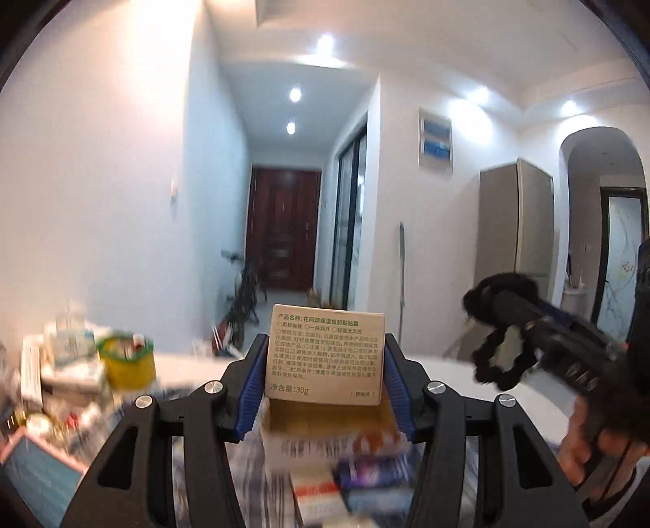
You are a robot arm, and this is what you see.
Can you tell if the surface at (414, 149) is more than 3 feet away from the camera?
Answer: Yes
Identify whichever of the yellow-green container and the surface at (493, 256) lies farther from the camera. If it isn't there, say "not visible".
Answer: surface at (493, 256)
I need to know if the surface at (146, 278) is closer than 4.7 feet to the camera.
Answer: Yes
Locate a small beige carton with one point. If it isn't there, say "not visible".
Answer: (325, 358)
